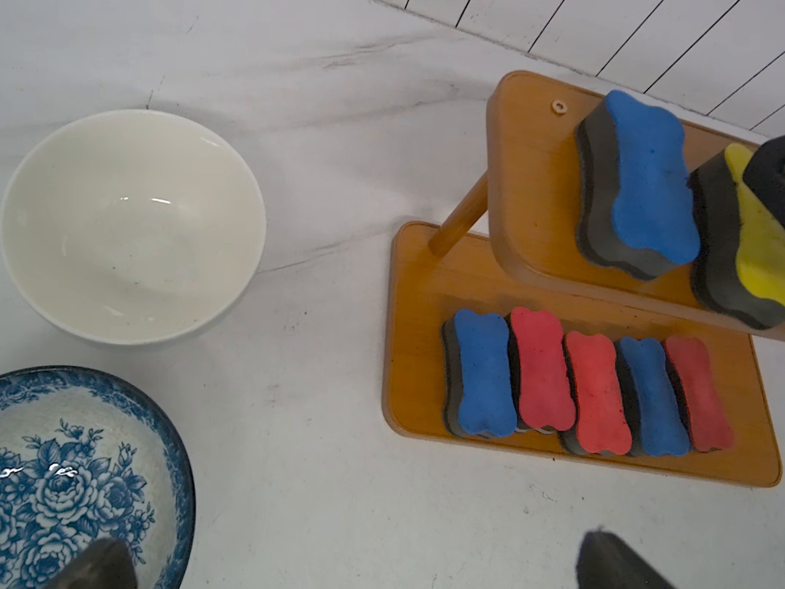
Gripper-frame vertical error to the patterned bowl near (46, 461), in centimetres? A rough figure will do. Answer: 9cm down
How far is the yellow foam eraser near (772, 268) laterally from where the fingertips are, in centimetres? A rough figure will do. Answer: 15cm to the right
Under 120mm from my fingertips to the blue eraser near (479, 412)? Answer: no
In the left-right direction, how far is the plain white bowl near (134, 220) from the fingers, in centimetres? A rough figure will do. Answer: 12cm to the left
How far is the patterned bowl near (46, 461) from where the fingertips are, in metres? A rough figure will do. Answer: 0.20m
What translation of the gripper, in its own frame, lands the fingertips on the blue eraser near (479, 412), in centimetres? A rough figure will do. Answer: 8cm to the right; 10cm down; 15cm forward
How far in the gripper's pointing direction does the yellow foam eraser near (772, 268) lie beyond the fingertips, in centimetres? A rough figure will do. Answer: 9cm
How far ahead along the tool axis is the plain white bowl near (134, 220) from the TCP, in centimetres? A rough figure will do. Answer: 21cm
